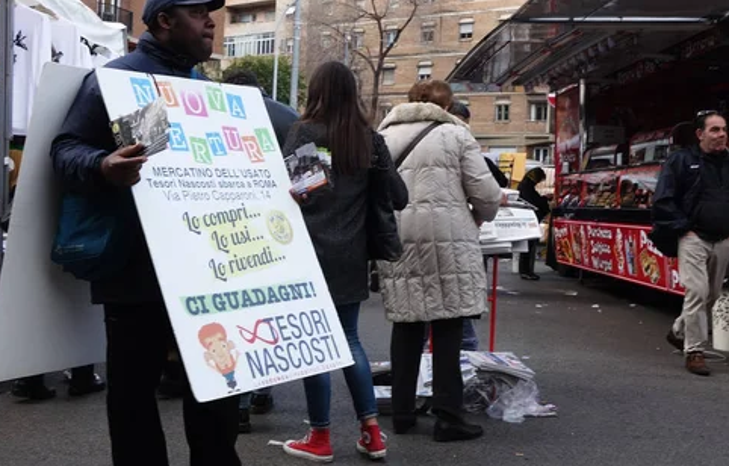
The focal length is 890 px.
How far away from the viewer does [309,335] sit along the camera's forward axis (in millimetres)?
3015

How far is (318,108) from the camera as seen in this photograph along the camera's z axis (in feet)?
12.9

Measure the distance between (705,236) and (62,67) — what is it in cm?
501

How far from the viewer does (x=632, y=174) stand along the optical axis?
10.3m

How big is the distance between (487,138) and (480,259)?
50.6m

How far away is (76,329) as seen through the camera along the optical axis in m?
3.22

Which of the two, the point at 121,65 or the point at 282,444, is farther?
the point at 282,444

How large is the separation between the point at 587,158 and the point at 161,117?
11.2 metres

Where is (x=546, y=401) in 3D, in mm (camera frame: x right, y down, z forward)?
(1113, 1031, 5458)

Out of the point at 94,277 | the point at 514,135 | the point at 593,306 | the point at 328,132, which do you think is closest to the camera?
the point at 94,277

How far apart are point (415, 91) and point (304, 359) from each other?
232 centimetres

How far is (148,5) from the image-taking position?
3.06m

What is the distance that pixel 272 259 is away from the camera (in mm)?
3027

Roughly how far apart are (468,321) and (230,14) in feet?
220

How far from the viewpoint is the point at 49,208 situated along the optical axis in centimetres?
305

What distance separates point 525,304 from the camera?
10.6 m

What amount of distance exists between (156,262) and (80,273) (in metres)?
0.40

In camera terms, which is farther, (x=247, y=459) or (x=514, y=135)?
(x=514, y=135)

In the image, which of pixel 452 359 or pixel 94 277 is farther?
pixel 452 359

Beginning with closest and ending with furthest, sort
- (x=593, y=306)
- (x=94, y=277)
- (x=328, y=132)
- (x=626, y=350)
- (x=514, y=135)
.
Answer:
(x=94, y=277)
(x=328, y=132)
(x=626, y=350)
(x=593, y=306)
(x=514, y=135)

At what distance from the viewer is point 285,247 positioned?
3.09m

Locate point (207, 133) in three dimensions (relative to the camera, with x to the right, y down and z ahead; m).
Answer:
(-0.54, -0.34, 3.05)

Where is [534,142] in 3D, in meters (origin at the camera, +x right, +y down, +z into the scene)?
(10.06, -5.32, 52.70)
